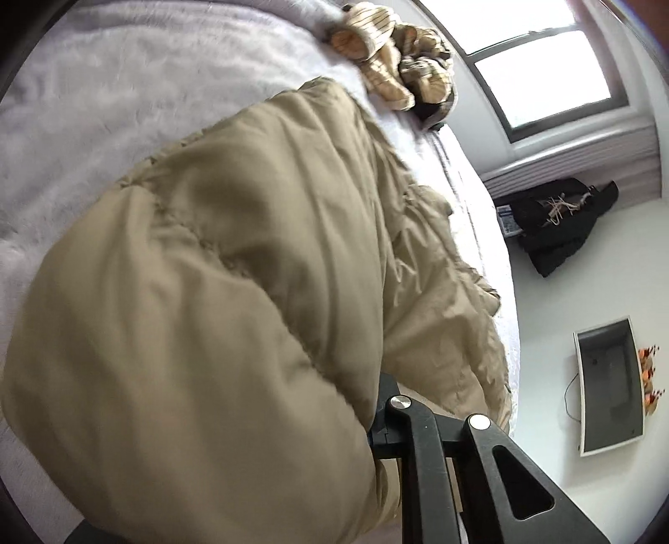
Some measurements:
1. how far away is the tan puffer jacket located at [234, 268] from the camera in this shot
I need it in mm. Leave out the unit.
68
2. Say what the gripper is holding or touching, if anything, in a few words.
tan puffy quilted fabric
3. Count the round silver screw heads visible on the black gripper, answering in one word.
Two
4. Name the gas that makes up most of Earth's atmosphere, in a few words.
nitrogen
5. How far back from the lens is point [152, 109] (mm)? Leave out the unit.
122
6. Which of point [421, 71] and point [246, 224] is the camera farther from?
point [421, 71]
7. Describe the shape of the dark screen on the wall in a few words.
a flat rectangle
